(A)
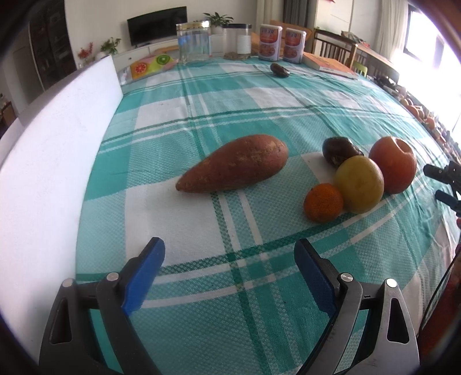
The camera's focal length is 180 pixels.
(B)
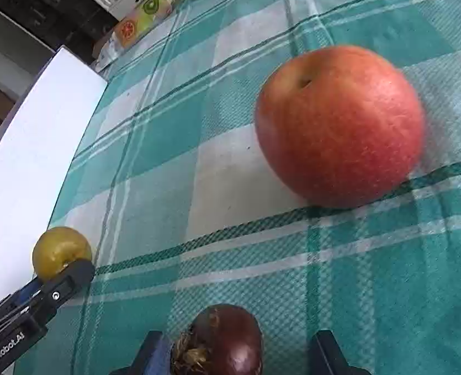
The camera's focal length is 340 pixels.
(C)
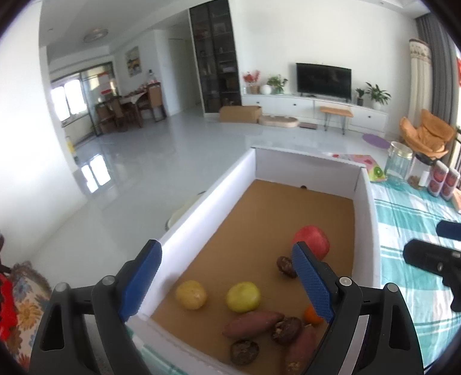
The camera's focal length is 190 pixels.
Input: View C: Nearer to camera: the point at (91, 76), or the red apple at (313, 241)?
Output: The red apple at (313, 241).
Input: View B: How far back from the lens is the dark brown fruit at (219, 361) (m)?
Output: 0.104 m.
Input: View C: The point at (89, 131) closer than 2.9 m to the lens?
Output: No.
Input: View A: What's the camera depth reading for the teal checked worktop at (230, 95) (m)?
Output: 0.254 m.
